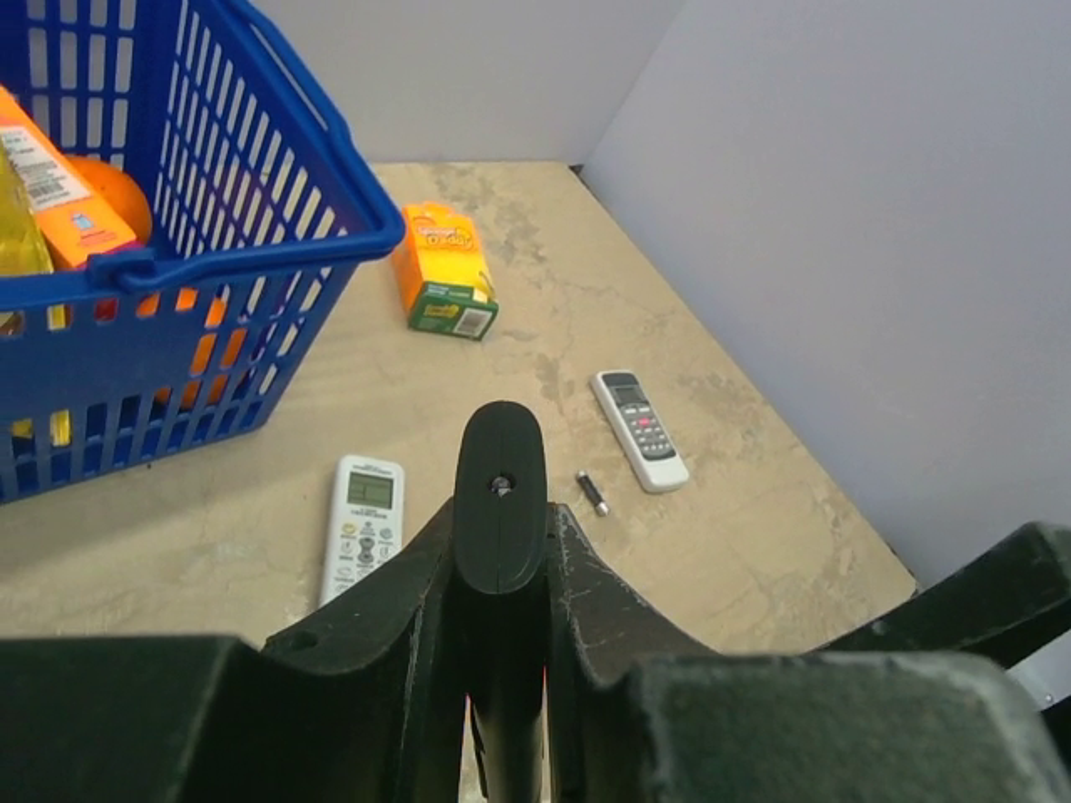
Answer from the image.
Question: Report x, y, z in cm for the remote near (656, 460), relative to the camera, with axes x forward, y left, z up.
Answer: [61.4, -10.4, -5.1]

